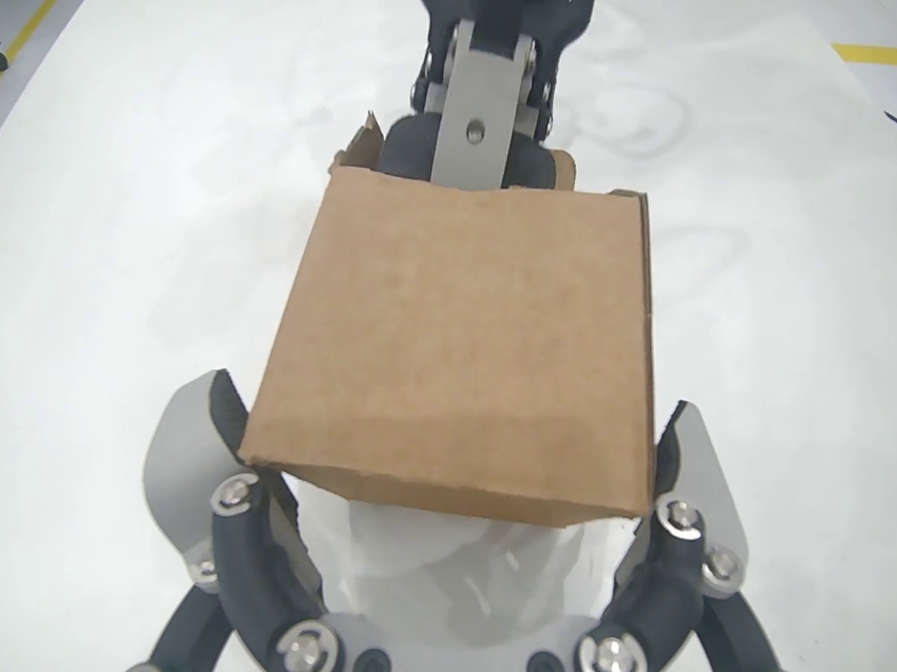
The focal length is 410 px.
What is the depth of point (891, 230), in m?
0.200
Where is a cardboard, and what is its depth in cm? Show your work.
Location: (461, 356)
Endpoints: (290, 292), (650, 365)
Span in the image = √((650 - 290)² + (365 - 292)²) = 367 px
True span ≈ 8.2 cm
Depth = focal length × true span / span in the image = 410 × 8.2 / 367 = 9.2 cm
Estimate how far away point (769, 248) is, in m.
0.194
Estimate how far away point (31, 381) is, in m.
0.175
